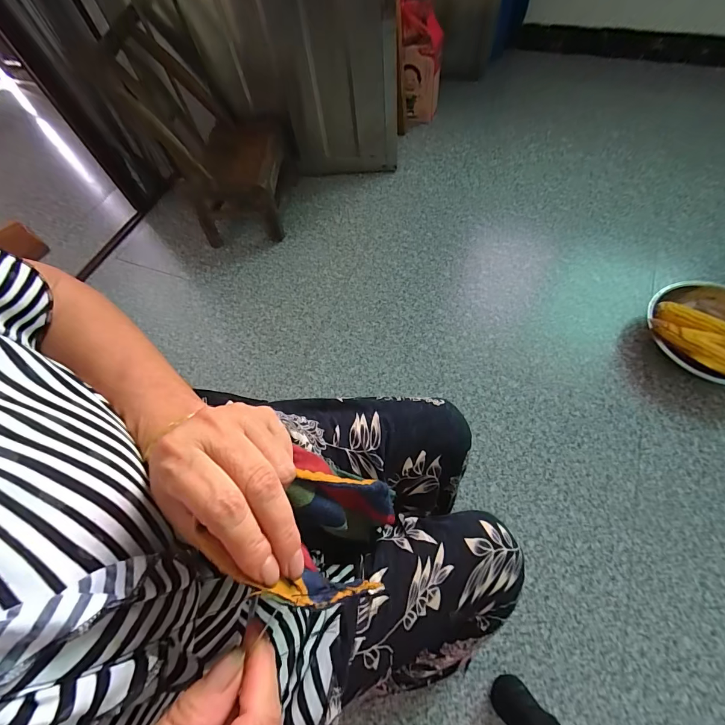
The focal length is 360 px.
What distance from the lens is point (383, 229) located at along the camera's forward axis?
3.801 ft

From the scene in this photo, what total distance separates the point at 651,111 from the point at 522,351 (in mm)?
1300

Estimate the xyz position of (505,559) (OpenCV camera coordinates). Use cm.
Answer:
(14.8, 20.5, 37.5)

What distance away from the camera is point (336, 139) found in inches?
47.85

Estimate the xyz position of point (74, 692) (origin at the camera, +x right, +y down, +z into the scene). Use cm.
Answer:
(-10.9, 12.5, 13.6)

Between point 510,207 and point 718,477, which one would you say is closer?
point 718,477

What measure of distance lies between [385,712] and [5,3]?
160.3 centimetres

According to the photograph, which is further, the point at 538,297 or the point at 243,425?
the point at 538,297

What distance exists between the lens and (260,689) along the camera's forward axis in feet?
0.488

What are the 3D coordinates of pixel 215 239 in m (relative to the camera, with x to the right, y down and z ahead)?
(-0.462, -0.386, 1.138)

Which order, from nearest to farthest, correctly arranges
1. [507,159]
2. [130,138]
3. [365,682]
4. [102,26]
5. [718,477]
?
1. [365,682]
2. [718,477]
3. [102,26]
4. [130,138]
5. [507,159]

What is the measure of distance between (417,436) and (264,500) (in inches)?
11.58

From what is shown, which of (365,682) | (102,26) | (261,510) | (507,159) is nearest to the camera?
(261,510)

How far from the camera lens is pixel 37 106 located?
1.691m

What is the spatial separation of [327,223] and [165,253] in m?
0.537

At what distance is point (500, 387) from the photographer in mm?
891

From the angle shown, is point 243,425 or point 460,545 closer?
point 243,425

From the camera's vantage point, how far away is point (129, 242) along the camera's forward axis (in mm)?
1213

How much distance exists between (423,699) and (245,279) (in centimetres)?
106.4

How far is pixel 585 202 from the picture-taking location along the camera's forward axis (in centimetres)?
119.5

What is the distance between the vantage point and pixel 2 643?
12.7 cm

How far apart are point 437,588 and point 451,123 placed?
62.20 inches

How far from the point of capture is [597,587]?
68.5cm
